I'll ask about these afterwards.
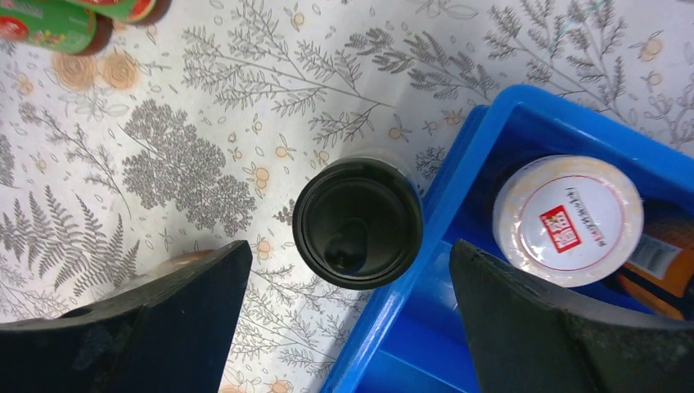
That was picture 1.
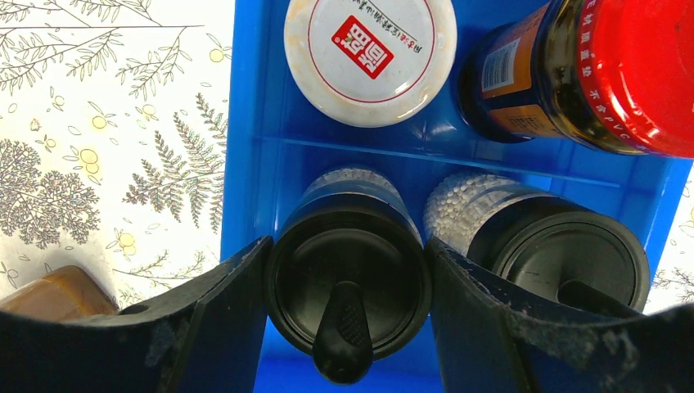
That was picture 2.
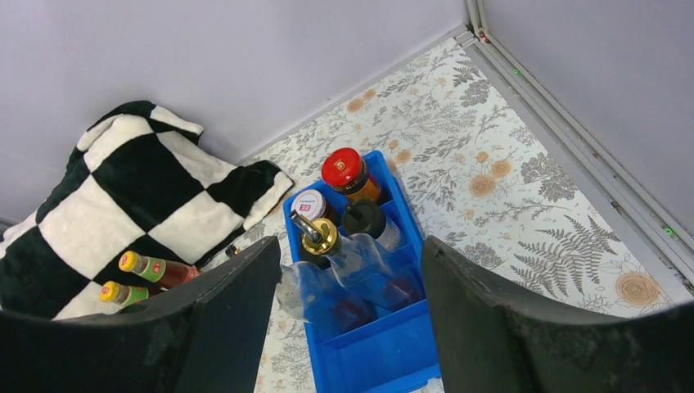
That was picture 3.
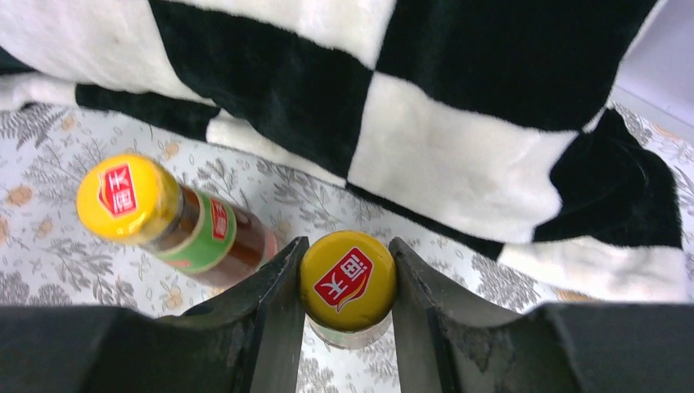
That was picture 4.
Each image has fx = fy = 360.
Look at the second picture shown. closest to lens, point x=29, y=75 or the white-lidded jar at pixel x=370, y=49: white-lidded jar at pixel x=370, y=49
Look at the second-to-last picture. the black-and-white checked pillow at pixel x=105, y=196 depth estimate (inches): 26.1
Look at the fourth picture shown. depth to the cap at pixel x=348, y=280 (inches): 4.4
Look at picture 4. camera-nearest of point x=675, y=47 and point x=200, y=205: point x=200, y=205
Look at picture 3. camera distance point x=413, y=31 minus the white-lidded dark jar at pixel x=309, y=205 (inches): 7.2
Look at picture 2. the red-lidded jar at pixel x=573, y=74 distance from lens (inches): 4.0
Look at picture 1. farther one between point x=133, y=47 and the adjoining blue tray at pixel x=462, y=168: point x=133, y=47
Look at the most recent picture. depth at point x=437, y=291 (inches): 3.4
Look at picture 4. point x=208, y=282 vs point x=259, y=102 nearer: point x=208, y=282
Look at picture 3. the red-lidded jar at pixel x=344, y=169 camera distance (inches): 20.8
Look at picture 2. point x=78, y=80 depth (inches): 8.6
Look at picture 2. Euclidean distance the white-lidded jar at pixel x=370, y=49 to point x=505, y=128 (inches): 3.5
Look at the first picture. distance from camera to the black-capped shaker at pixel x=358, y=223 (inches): 6.2
